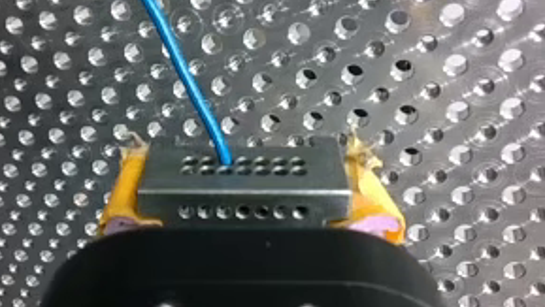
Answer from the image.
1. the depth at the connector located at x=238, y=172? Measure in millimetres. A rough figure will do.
113 millimetres
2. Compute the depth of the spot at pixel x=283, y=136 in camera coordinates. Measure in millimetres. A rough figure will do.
261 millimetres
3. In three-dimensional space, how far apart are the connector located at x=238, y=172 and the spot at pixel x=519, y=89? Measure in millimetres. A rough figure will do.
153 millimetres
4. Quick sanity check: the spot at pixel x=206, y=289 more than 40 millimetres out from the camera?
Yes
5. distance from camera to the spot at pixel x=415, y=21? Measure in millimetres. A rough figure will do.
221 millimetres
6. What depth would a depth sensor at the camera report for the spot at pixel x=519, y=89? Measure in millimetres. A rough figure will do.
224 millimetres
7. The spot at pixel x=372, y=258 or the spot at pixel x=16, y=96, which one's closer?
The spot at pixel x=372, y=258
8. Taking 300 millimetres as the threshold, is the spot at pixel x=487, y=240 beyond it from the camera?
No
